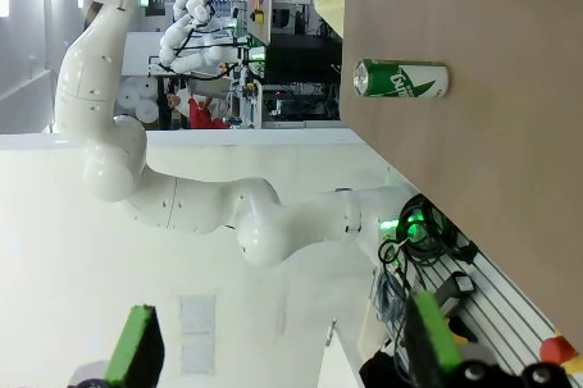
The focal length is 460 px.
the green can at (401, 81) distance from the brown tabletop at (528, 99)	18 centimetres
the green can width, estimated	5 centimetres
